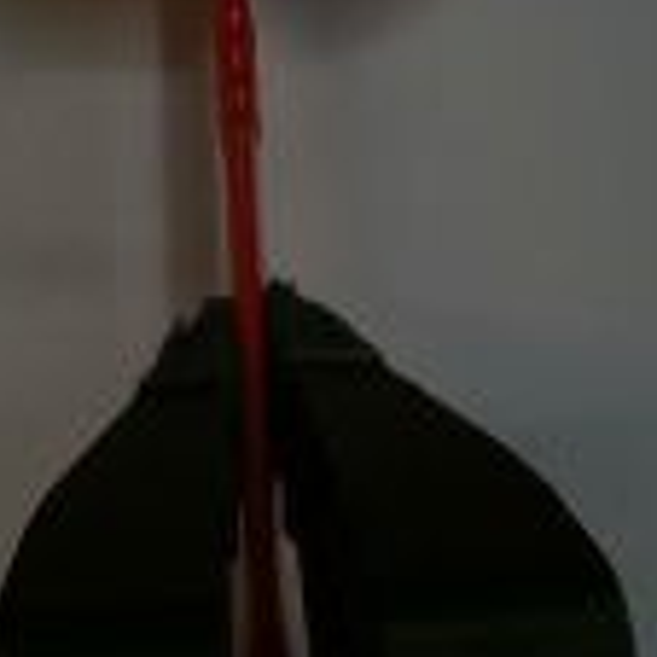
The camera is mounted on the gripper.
The camera depth at point (654, 654) is 163 mm.
The straight-line distance between point (369, 241) and point (61, 177) is 59 mm.
The camera depth at point (90, 392) is 163 mm.
The distance between the camera and point (409, 31) comes out to 176 mm.
The segment joining point (497, 72) and point (90, 392) has a length of 88 mm.
The camera sees point (369, 241) at a depth of 170 mm.
The estimated distance from point (654, 654) to point (409, 31) is 93 mm.
Point (497, 72) is at a depth of 176 mm.
